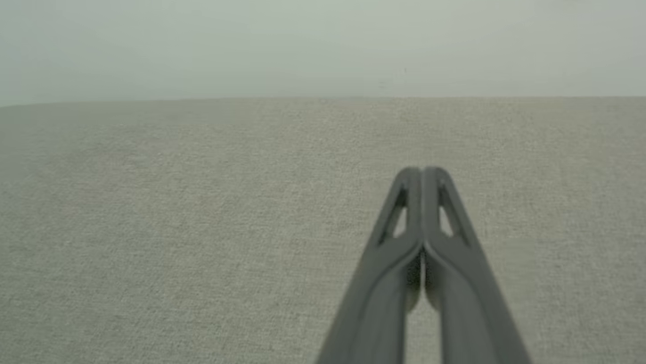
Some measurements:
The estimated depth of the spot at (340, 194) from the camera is 36.0 cm.
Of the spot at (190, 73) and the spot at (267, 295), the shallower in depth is the spot at (267, 295).
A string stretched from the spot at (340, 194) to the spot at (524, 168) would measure 15.7 cm.
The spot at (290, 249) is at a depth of 32.0 cm.
